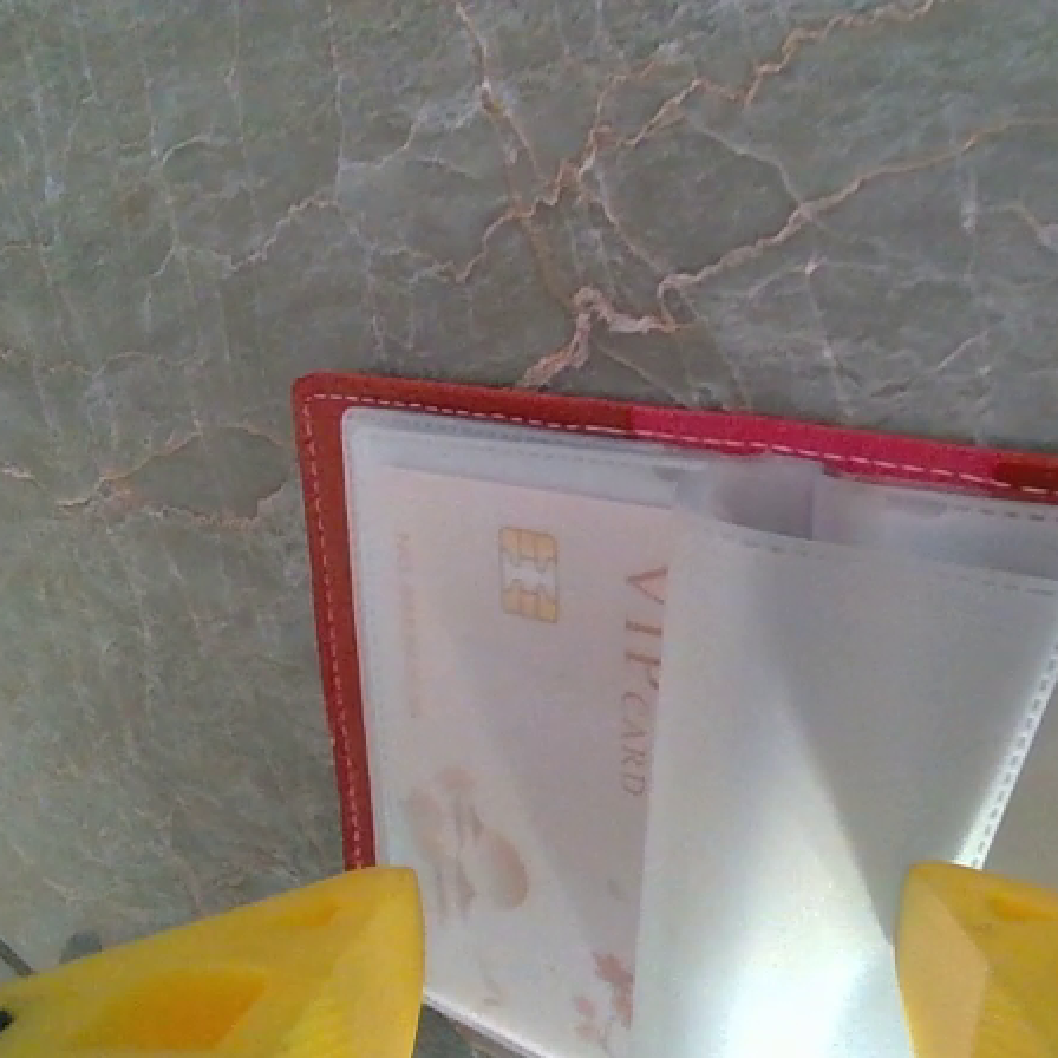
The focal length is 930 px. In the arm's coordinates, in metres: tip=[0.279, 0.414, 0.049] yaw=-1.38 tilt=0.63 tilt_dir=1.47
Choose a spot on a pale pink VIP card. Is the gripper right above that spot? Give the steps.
Pale pink VIP card: at (508, 709)
Going straight down, the gripper lands at: (731, 839)
Gap right in the picture ≈ -0.038 m
Gap up in the picture ≈ 0.004 m
Picture right, in the arm's axes = (cos(yaw), sin(yaw)) = (cos(-1.38), sin(-1.38)) = (0.190, -0.982)
Picture up, in the arm's axes = (-sin(yaw), cos(yaw)) = (0.982, 0.190)
Move = gap right × picture right + gap up × picture up = -0.038 × (0.190, -0.982) + 0.004 × (0.982, 0.190) = (-0.003, 0.038) m
Target = tip + move = (0.279, 0.414) + (-0.003, 0.038) = (0.276, 0.452) m
Length of the move = √((-0.003)² + 0.038²) = 0.038 m
Lined up (within 0.02 m)? 0.038 ≥ 0.02, so no
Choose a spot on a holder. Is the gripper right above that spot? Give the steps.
Holder: at (324, 615)
Going straight down, the gripper lands at: (731, 839)
Gap right in the picture ≈ -0.082 m
Gap up in the picture ≈ 0.009 m
Picture right, in the arm's axes = (cos(yaw), sin(yaw)) = (cos(-1.38), sin(-1.38)) = (0.190, -0.982)
Picture up, in the arm's axes = (-sin(yaw), cos(yaw)) = (0.982, 0.190)
Move = gap right × picture right + gap up × picture up = -0.082 × (0.190, -0.982) + 0.009 × (0.982, 0.190) = (-0.007, 0.082) m
Target = tip + move = (0.279, 0.414) + (-0.007, 0.082) = (0.272, 0.496) m
Length of the move = √((-0.007)² + 0.082²) = 0.082 m
Lined up (within 0.02 m)? 0.082 ≥ 0.02, so no
